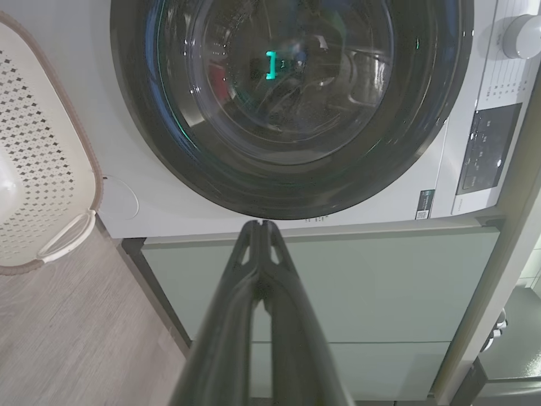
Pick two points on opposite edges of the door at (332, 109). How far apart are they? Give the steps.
Physical span ~ 46.9 cm
Edges: (128, 109), (451, 109)
Apparent span = 451 - 128 = 323 px
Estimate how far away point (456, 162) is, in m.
0.46
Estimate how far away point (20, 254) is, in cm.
36.1
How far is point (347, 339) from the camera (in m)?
0.77
